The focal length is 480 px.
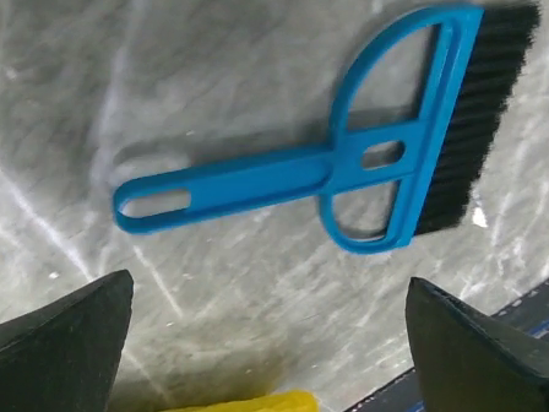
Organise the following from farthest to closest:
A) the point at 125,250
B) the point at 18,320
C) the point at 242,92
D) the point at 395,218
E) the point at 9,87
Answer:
the point at 395,218 > the point at 125,250 > the point at 242,92 > the point at 9,87 > the point at 18,320

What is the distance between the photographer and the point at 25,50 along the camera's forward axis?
0.415ft

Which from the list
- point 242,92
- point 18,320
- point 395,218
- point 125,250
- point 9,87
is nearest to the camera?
point 18,320

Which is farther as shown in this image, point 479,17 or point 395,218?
point 395,218

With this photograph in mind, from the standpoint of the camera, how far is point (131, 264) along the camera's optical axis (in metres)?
0.18

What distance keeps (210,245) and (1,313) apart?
0.08 meters

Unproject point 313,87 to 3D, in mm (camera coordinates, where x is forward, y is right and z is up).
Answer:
(163, 13, 40)

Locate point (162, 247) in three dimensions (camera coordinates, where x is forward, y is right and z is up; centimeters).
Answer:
(18.3, -4.3, -1.6)

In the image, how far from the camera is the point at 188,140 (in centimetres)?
15.9

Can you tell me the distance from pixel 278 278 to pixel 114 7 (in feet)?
0.43

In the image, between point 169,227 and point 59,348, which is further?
point 169,227

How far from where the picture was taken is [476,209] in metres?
0.24

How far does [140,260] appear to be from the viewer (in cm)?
18.3

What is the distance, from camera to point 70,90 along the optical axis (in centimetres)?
13.6

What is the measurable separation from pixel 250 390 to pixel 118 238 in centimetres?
14.3

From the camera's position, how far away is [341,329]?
266 millimetres

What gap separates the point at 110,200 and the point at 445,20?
0.13m

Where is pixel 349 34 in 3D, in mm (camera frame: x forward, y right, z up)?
(156, 24, 55)

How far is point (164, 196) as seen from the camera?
0.555ft

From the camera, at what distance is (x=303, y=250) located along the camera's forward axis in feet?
0.70

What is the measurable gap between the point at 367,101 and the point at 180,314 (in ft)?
0.39

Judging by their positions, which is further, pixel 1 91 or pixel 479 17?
pixel 479 17

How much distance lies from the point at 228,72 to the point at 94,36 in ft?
0.13
